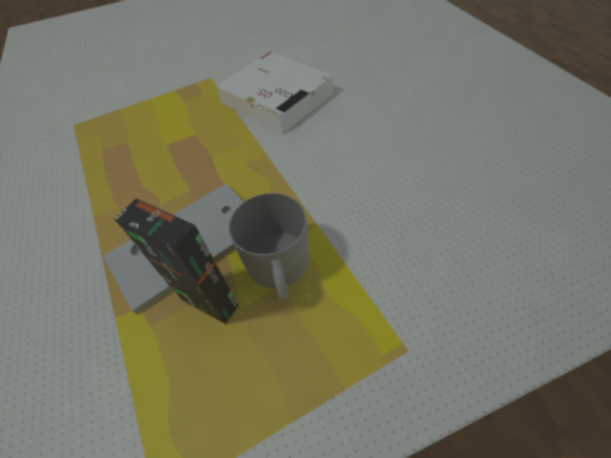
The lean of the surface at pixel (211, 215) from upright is 90 deg.
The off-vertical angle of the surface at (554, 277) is 90 deg.
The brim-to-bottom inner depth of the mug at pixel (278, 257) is 69mm.
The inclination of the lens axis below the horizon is 53 deg.
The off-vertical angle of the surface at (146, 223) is 90 deg.
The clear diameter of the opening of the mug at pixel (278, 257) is 77mm.
